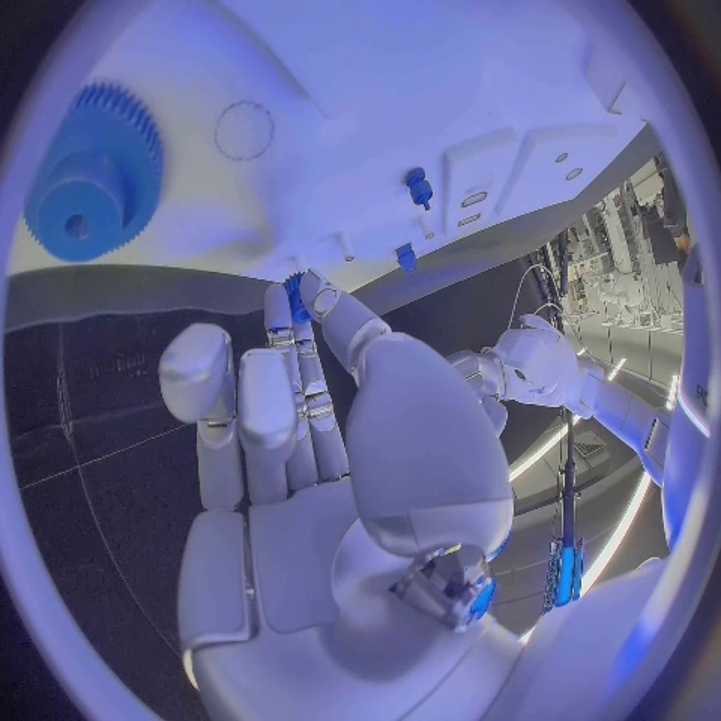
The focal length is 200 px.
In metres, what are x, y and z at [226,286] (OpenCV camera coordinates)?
(-0.122, -0.057, 0.168)

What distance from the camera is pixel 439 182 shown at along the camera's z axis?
12.2cm

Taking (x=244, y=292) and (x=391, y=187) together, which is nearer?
(x=391, y=187)

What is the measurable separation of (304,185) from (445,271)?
386 millimetres

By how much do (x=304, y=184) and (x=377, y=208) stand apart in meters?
0.06

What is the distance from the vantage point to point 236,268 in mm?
147

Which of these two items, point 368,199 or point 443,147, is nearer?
point 443,147

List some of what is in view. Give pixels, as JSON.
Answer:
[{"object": "blue gear", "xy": [90, 171]}]

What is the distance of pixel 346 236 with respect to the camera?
0.15 meters

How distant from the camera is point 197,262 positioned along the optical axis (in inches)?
4.48

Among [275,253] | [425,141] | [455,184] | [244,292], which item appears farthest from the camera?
[244,292]

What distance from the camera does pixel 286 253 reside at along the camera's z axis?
0.15 metres

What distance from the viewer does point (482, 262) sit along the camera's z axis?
0.41m

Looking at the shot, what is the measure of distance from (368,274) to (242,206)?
0.681 ft

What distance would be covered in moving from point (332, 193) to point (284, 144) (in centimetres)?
4.6

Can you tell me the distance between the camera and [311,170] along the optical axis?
0.09 metres

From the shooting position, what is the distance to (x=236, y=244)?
11.8cm

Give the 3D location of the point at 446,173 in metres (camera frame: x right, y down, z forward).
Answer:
(0.063, -0.102, 0.108)
